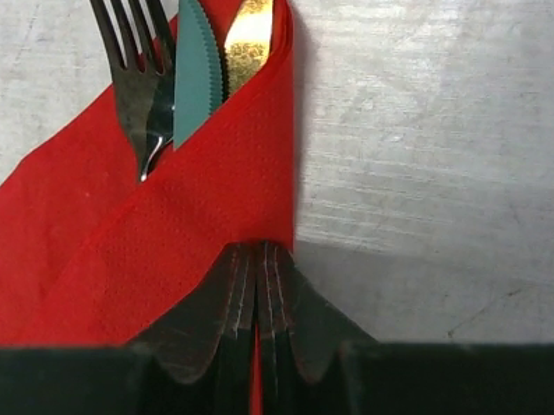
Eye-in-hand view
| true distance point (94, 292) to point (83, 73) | 2.7 in. |
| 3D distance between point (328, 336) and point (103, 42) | 4.3 in. |
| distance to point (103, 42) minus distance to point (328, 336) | 2.6 in. |
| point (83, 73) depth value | 6.5 in. |
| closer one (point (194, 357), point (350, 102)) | Point (194, 357). |
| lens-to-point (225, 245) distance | 5.4 in. |
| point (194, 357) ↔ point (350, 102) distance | 3.2 in. |
